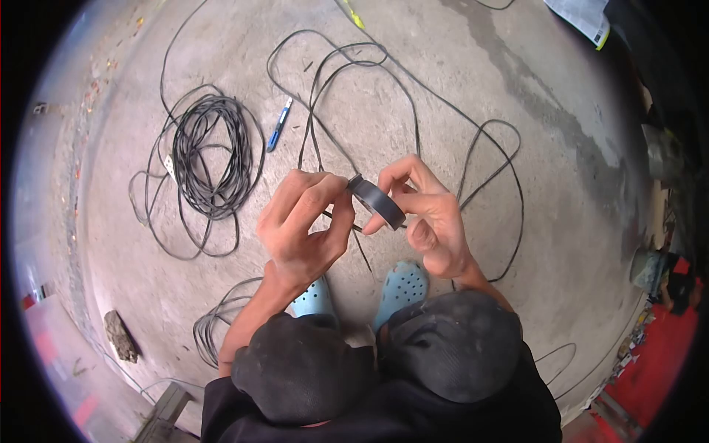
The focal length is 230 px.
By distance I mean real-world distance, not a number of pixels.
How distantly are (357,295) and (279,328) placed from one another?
0.436m

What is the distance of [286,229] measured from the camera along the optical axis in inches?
6.63

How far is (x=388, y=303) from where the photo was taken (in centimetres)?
55.7

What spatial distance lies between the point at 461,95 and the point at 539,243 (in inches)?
21.32

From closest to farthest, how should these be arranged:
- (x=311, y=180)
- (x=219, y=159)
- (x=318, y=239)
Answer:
(x=311, y=180)
(x=318, y=239)
(x=219, y=159)

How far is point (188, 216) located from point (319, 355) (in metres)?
0.636

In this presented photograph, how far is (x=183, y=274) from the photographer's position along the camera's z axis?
56.7cm

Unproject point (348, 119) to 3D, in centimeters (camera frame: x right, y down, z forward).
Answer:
(-3.1, -26.8, 52.8)

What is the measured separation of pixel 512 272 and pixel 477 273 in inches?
20.77

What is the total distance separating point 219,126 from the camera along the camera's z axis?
20.01 inches

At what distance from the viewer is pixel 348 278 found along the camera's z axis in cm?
59.9

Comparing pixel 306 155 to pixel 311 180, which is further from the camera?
pixel 306 155

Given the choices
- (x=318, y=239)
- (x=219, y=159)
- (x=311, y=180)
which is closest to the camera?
(x=311, y=180)

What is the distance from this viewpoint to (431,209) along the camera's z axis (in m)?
0.203

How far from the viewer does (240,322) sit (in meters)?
0.273

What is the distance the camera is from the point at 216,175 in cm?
53.5

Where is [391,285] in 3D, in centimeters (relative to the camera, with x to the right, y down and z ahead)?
(7.7, 15.0, 56.1)

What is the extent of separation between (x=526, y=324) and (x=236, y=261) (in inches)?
39.29

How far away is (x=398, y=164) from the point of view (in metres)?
0.211

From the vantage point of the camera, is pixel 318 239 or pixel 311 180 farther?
pixel 318 239

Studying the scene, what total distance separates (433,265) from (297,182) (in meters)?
0.132

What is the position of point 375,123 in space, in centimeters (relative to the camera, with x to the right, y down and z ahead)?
(3.6, -25.7, 53.2)
